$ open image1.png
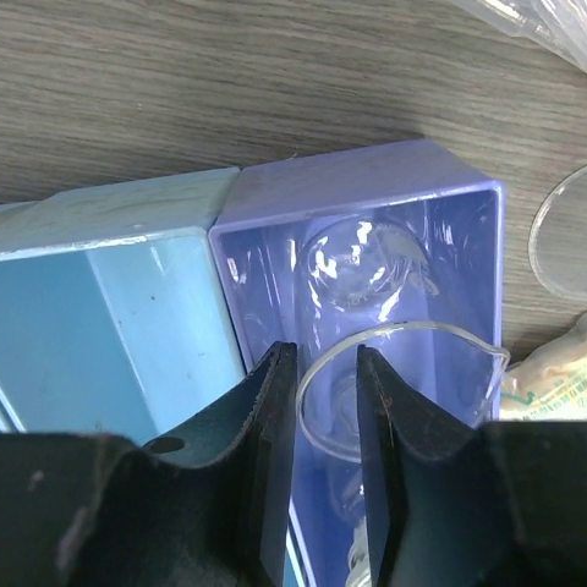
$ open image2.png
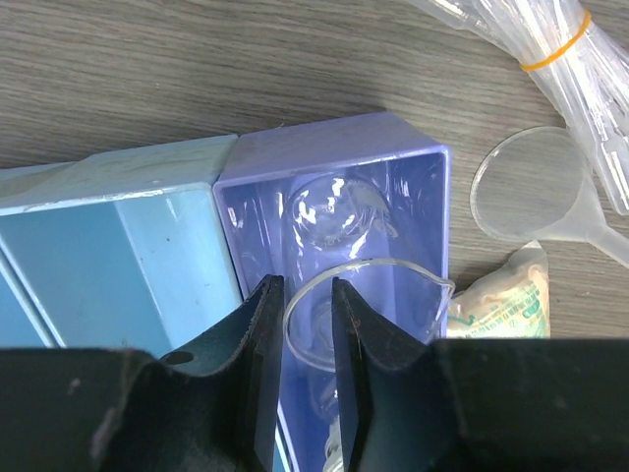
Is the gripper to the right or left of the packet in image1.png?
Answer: left
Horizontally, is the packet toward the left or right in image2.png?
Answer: right
